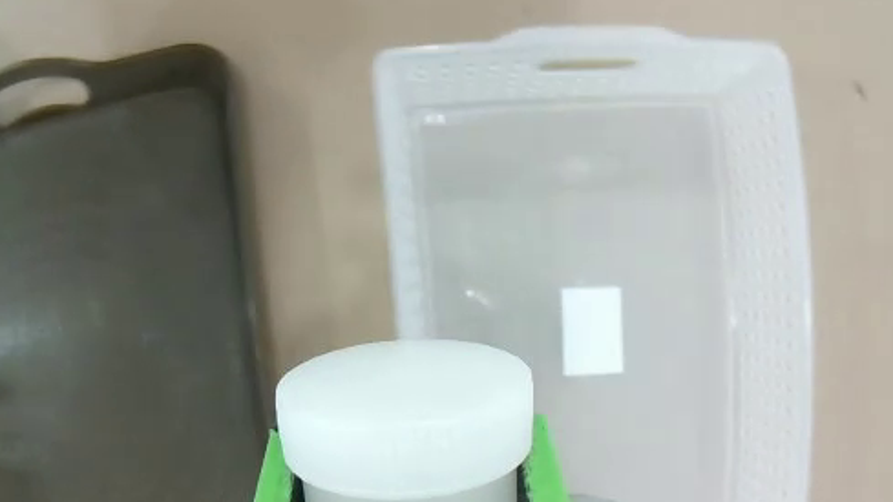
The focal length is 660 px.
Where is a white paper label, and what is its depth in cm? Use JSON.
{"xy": [590, 311], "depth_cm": 37.7}
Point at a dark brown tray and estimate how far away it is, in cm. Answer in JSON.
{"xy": [70, 314], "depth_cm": 38.2}
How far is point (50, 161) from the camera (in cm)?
37.5
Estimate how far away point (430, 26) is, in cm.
36.5
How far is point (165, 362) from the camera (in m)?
0.38
